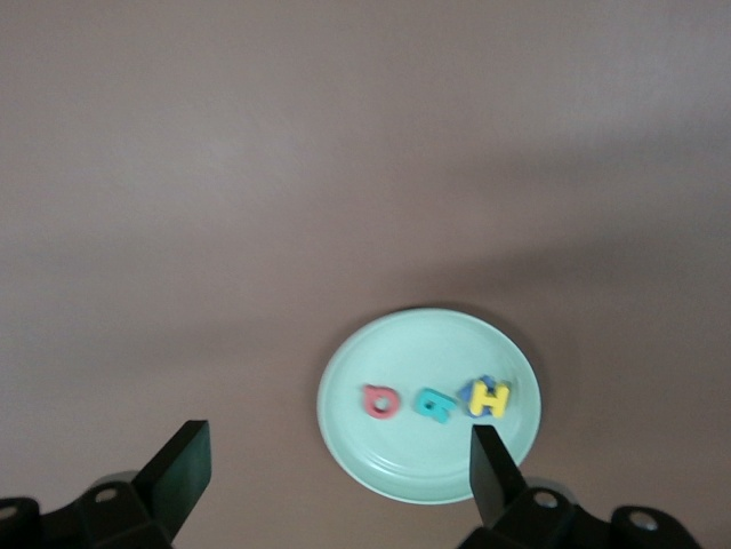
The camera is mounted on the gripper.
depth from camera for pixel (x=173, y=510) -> Roughly 122 mm
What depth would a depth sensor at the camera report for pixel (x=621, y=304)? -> Roughly 392 mm
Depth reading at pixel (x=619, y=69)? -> Roughly 343 mm
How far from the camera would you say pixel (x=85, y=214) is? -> Roughly 397 mm
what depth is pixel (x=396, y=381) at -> Roughly 420 mm
